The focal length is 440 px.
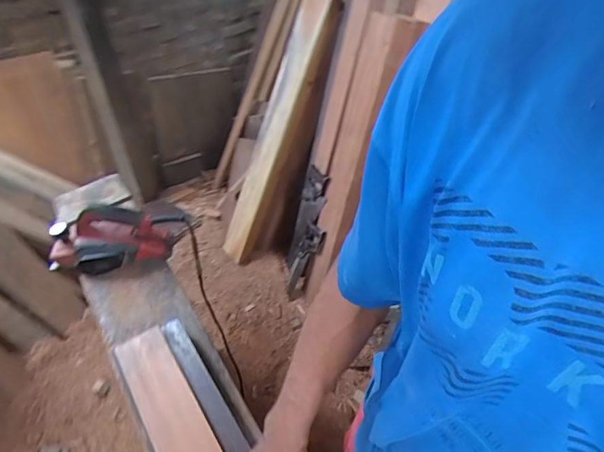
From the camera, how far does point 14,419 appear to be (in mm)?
962

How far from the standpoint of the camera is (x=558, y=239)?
0.196 meters

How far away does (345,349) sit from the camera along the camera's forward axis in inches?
18.53

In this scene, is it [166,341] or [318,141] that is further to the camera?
[318,141]

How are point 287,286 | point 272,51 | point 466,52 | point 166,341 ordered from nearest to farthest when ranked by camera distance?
point 466,52
point 166,341
point 287,286
point 272,51

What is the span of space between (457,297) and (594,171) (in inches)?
4.23

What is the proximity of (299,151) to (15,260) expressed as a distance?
0.976 meters

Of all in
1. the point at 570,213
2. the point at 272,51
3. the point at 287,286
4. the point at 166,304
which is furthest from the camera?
the point at 272,51

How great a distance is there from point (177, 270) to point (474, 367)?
148.5 centimetres

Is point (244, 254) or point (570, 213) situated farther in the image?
point (244, 254)

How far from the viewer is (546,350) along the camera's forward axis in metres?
0.225

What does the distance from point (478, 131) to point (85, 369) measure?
120.9 cm

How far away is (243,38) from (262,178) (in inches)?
33.46

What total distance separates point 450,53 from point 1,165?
5.395 feet

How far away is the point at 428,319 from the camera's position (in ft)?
0.990

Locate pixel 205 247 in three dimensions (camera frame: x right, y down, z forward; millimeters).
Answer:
(-382, 88, 1731)

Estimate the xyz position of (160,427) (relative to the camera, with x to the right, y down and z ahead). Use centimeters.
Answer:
(-22.2, 31.9, 68.5)

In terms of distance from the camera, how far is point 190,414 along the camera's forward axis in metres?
0.704

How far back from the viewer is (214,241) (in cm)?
175.9

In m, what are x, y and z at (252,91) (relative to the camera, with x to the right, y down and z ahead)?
(-0.225, -0.614, 1.989)

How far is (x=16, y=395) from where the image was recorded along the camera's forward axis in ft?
3.294

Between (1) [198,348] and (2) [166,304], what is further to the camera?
(2) [166,304]

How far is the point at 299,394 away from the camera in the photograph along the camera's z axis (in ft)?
1.566
